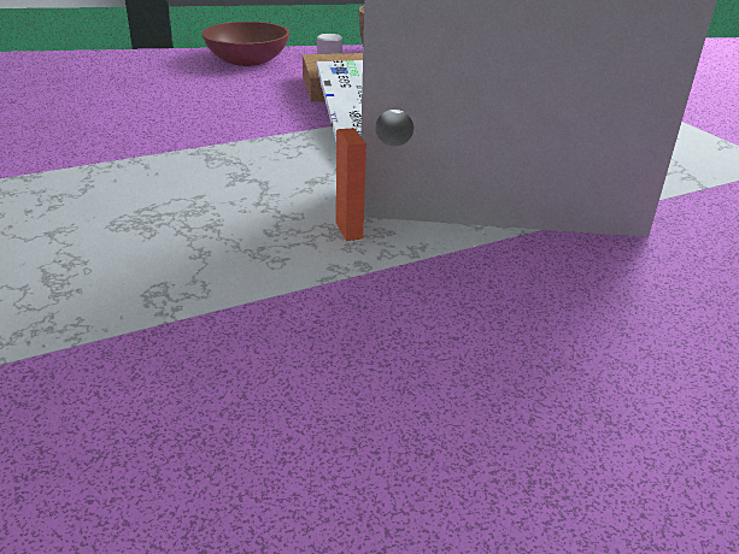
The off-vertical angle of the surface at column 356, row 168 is 0°.
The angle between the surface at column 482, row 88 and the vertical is 0°.
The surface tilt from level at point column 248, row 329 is 0°.
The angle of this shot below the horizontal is 33°.
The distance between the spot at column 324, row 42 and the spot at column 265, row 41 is 0.072 m.
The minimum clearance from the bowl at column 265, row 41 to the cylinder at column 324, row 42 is 0.031 m.
